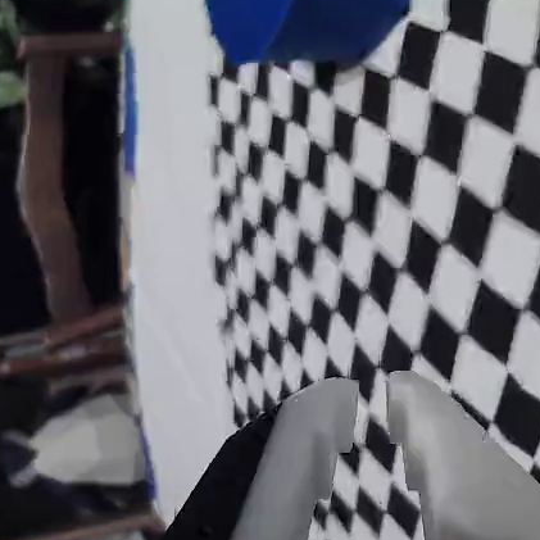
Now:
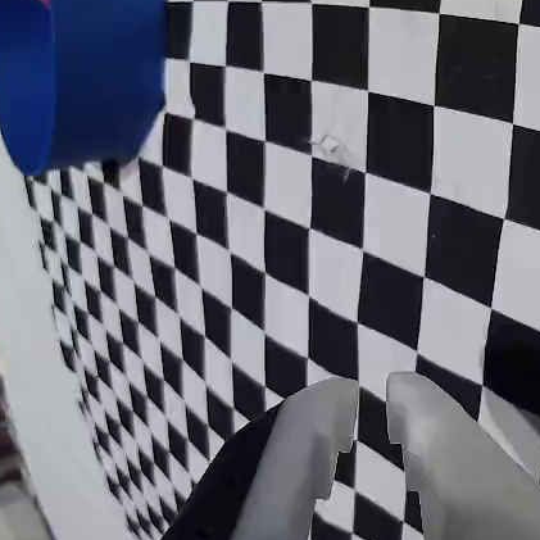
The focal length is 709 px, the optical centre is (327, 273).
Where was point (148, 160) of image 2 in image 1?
[377, 69]
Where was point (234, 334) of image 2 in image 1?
[442, 271]
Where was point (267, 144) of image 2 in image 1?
[533, 71]
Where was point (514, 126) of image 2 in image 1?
out of view
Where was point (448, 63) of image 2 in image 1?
out of view
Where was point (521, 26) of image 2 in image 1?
out of view
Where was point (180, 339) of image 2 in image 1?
[369, 269]
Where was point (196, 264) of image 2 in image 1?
[413, 189]
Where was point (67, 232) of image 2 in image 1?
[252, 137]
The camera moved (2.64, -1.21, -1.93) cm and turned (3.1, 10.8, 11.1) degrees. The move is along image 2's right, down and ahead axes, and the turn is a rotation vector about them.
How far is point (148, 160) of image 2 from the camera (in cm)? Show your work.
Match in image 1: (377, 69)
Lens distortion: too large to triangulate
Estimated depth ≈ 25.2 cm
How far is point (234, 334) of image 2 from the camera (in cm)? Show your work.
Match in image 1: (442, 271)
Lens distortion: small
Corrected for the turn = (442, 271) rotated by (-3.1, -10.8, -11.1) degrees = (309, 300)
Disparity in x = 309 - 234 = 75 px
Pixels from centre = 309 - 327 = -18 px
Depth = (focal length * move right - pixels from centre * move ahead) / disparity = (709 * 2.64 - (-18) * (-1.93)) / 75 = (1871.76 - 34.74) / 75 = 1837.02 / 75 = 24.5 cm
